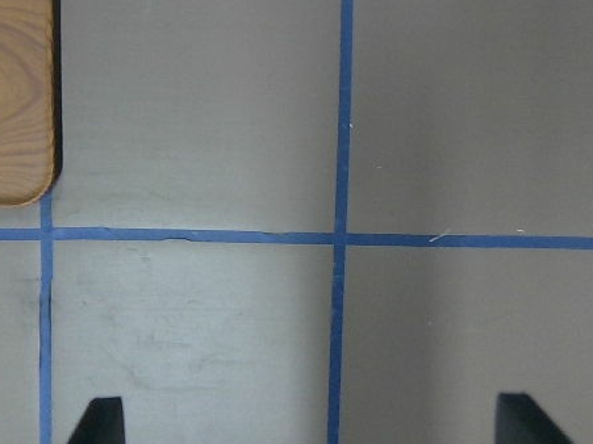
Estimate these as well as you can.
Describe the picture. A camera looks down at a grey surface marked with a grid of blue lines, with part of a rounded wood-grain object at the top left and dark gripper tips at the bottom.
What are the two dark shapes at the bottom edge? They appear to be the tips of the gripper's fingers.
Can you measure the surface at x=450, y=322 to the surface at x=226, y=248? [centimetres] Format: JSON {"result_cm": 19.2}
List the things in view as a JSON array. ["grey surface", "blue lines", "wood-grain object with a dark edge", "two dark gripper tips"]
distance from the surface at x=367, y=208 to the point at pixel x=426, y=97? [centimetres] Format: JSON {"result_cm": 10.0}
